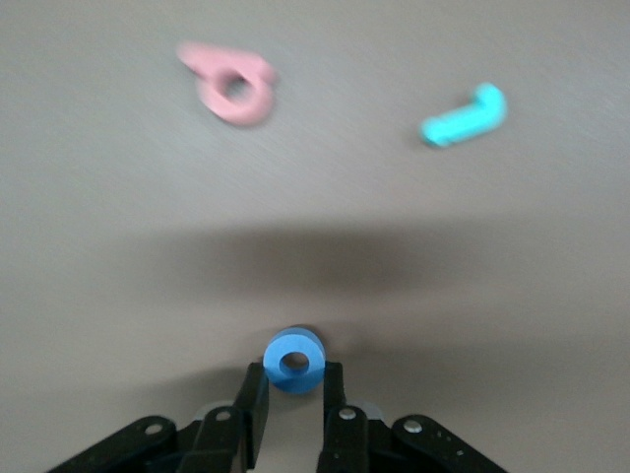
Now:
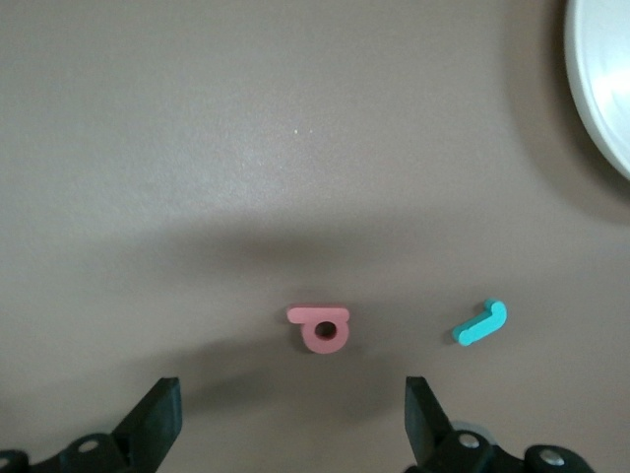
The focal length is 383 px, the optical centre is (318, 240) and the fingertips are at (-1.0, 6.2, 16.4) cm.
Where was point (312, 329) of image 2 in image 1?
[213, 78]
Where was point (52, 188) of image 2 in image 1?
out of view
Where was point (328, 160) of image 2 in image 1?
out of view
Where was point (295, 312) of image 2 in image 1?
[187, 48]
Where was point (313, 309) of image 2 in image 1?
[212, 47]
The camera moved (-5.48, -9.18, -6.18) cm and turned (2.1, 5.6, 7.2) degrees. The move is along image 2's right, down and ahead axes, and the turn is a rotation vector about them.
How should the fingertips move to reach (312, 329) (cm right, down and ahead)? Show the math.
Match in image 1: (213, 78)
Lens distortion: small
Corrected for the turn = (213, 78) rotated by (-2.1, -5.6, -7.2) degrees = (154, 106)
Parallax in y = 106 - 329 = -223 px
Pixels from centre = 106 - 240 = -134 px
Depth = (focal length * move down - pixels from centre * move ahead) / parallax = (383 * (-9.18) - (-134) * (-6.18)) / (-223) = (-3515.94 - 828.12) / (-223) = -4344.06 / (-223) = 19.5 cm
Right of the camera = (x - centre x) * depth / focal length = (312 - 318) * 19.5 / 383 = -0.3 cm
Down from the camera = (y - centre y) * depth / focal length = (329 - 240) * 19.5 / 383 = 4.5 cm
Offset = (right, down, depth) - fingertips = (-0.3, 4.5, 19.5) - (-1.0, 6.2, 16.4) = (0.7, -1.7, 3.1) cm
Between the fingers? no
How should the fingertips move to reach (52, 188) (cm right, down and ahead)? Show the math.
Match in image 1: out of view, so can't triangulate
Estimated depth: about 18.0 cm
Right of the camera = (x - centre x) * depth / focal length = (52 - 318) * 18.0 / 383 = -12.5 cm
Down from the camera = (y - centre y) * depth / focal length = (188 - 240) * 18.0 / 383 = -2.4 cm
Offset = (right, down, depth) - fingertips = (-12.5, -2.4, 18.0) - (-1.0, 6.2, 16.4) = (-11.5, -8.6, 1.6) cm
Between the fingers? no
